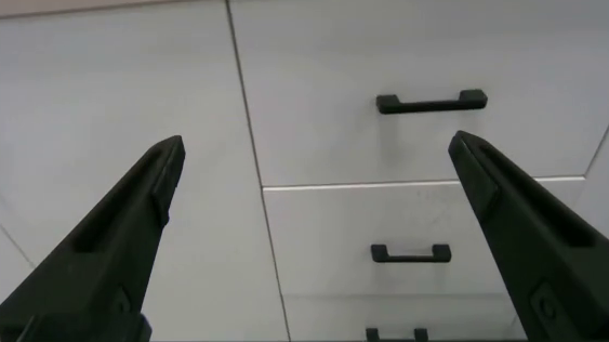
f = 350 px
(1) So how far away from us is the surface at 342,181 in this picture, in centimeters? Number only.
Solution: 42.2
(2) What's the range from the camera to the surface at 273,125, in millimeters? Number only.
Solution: 381
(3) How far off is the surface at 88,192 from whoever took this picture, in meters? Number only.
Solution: 0.437
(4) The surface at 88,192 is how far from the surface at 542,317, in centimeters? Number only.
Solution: 48.3
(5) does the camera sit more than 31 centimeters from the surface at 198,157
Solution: yes
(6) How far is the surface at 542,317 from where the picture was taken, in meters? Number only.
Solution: 0.085
